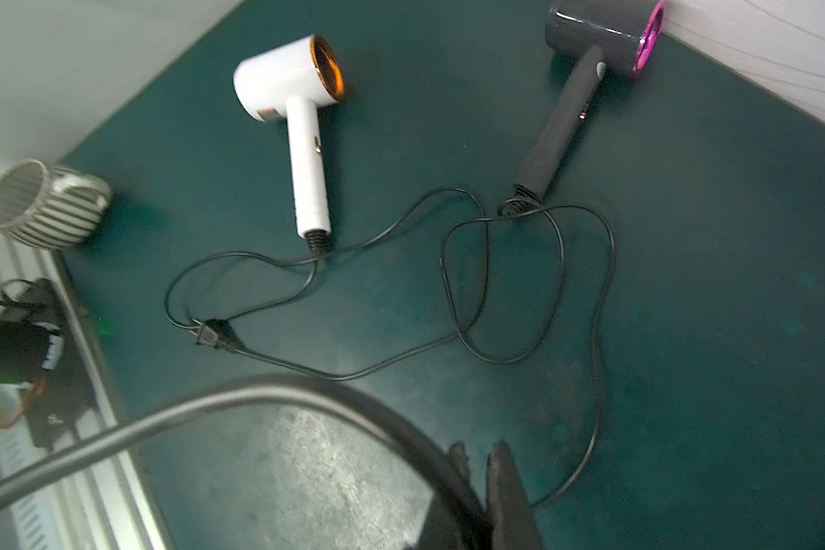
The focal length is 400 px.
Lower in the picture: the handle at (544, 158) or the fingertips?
The fingertips
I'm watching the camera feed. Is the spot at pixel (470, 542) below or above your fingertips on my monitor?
Below
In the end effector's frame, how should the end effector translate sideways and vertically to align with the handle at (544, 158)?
Right: 0.073 m, down: 0.033 m
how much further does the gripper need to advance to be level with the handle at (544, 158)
0.356 m
